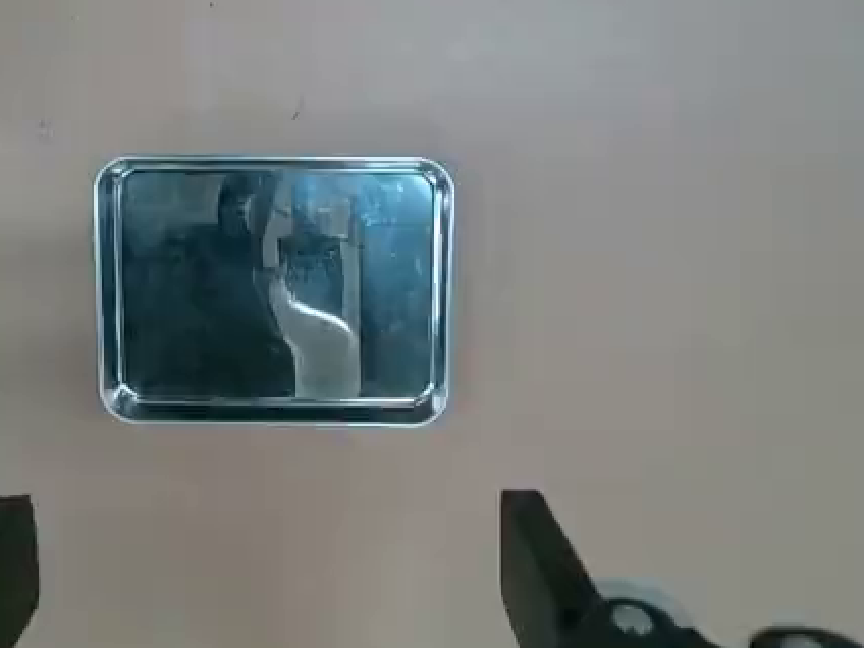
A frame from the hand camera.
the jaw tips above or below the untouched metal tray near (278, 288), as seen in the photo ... Below.
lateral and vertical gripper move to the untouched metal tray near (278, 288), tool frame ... 24 millimetres left, 47 millimetres down.
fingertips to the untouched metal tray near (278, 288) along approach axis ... 440 millimetres.
